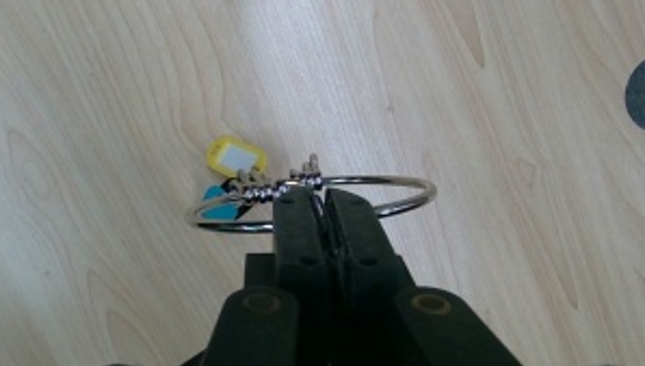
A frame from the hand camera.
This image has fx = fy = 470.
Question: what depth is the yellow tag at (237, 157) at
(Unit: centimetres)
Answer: 28.7

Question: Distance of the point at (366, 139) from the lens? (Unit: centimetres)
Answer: 30.1

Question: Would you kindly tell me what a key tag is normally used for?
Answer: It is normally used to label keys so they can be told apart.

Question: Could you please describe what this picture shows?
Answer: A dark robotic gripper is at a large metal ring with colourful tags attached, above a light wood-grain surface.

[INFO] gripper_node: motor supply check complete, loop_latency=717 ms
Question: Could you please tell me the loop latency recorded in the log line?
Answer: 717 ms

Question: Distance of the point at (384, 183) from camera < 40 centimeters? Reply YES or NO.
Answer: YES

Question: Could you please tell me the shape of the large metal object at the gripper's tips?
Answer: A round ring.

